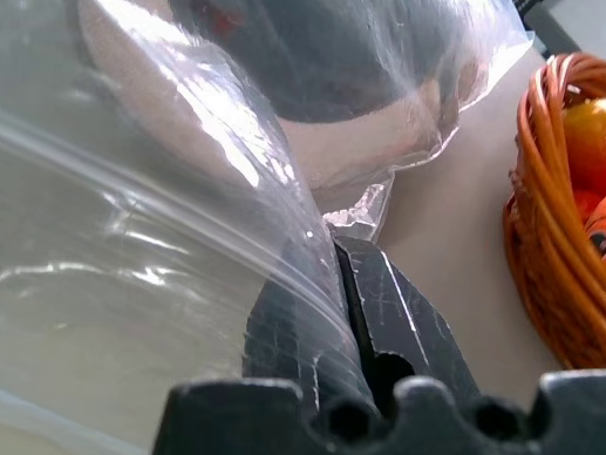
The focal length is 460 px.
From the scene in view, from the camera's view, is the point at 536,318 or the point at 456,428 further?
the point at 536,318

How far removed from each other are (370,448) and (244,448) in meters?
0.015

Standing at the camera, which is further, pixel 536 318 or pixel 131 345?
pixel 536 318

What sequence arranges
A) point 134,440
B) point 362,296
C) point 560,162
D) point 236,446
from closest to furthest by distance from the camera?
1. point 236,446
2. point 362,296
3. point 134,440
4. point 560,162

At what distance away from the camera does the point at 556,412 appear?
0.178 feet

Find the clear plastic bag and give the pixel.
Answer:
[159,180]

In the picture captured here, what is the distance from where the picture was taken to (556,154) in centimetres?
18.7

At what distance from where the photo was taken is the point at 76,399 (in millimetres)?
132

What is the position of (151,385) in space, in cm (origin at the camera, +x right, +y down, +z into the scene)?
(-4.6, 4.8, 13.9)

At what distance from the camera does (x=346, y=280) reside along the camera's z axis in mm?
81

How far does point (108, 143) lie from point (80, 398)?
85 millimetres

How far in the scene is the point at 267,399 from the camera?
0.195 ft

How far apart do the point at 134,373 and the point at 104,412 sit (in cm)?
1.3

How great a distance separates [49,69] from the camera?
0.170 m

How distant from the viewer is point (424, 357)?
66mm

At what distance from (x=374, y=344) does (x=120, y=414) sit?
0.099m

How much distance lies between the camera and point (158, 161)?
0.161 m

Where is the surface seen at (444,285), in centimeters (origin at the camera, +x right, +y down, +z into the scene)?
(6.3, 2.6, 20.6)
